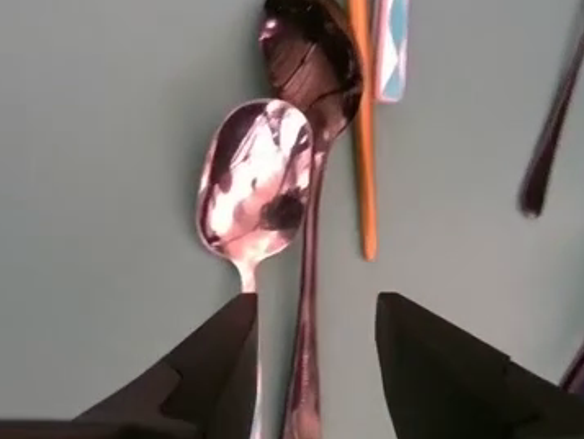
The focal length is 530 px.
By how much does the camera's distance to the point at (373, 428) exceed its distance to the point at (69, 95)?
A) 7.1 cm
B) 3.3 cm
A
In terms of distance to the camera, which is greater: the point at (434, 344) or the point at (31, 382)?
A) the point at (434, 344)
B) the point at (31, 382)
B
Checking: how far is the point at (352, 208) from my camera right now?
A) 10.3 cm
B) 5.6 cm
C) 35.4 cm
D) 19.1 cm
D
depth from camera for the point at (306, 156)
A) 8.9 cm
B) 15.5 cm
B
